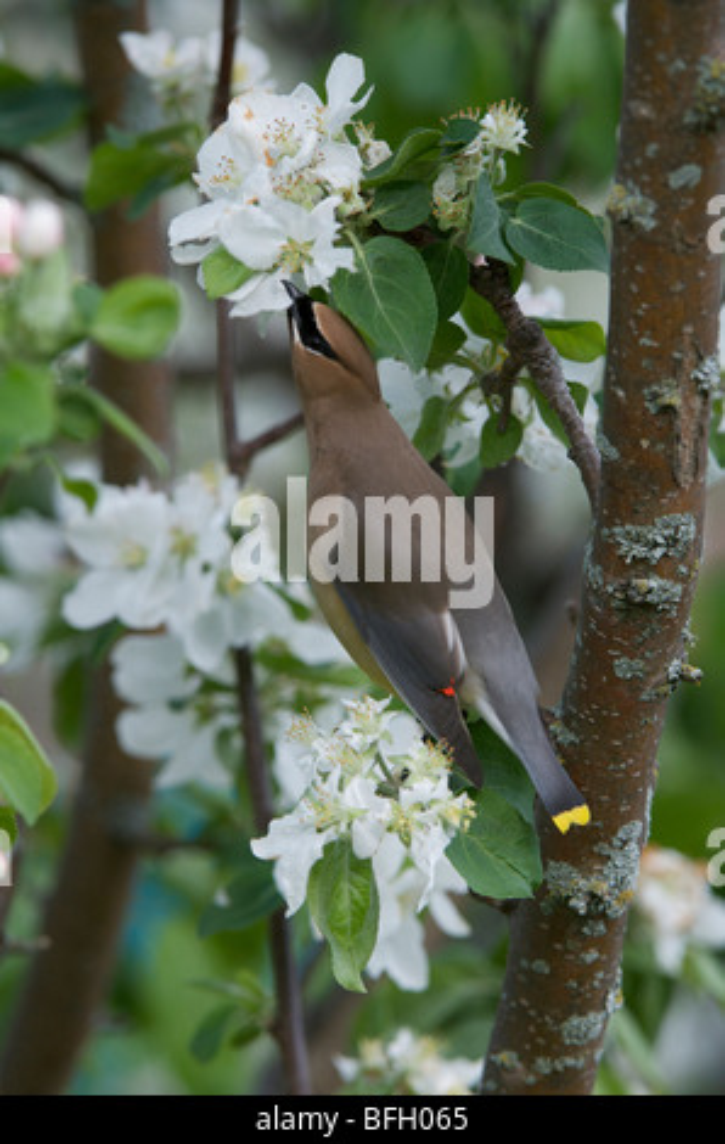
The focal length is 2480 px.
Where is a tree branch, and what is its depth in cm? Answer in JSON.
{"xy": [538, 366], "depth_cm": 62.7}
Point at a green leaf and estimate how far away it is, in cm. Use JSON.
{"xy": [344, 911], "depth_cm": 59.9}
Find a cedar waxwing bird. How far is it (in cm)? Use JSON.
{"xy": [412, 604], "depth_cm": 66.6}
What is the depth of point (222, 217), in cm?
60.3
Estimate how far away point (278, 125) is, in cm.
62.0
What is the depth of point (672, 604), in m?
0.61
